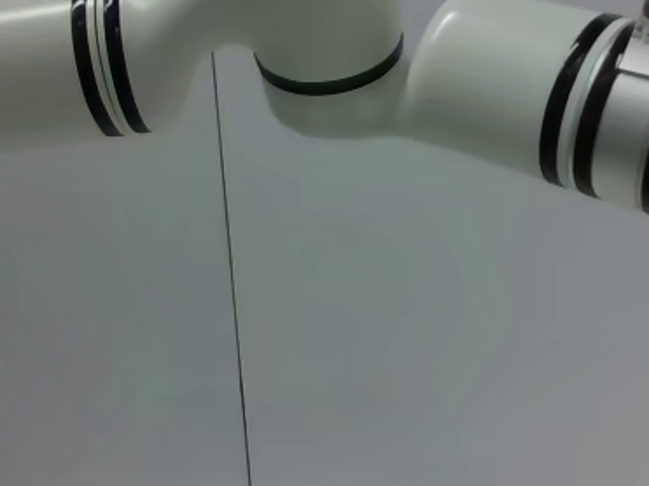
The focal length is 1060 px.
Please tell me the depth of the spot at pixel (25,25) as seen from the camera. 37.5 cm
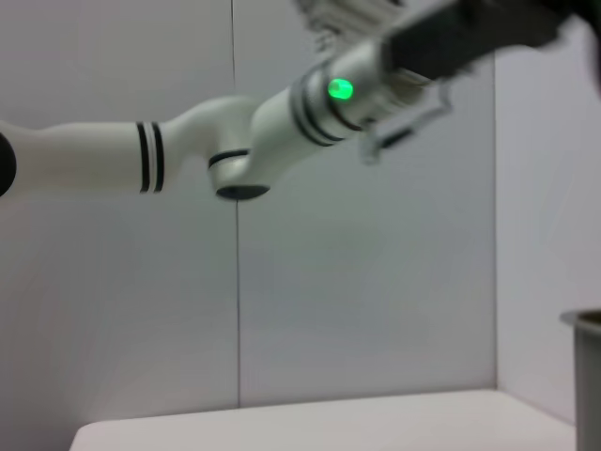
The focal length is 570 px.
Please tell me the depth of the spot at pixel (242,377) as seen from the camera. 81.3 cm
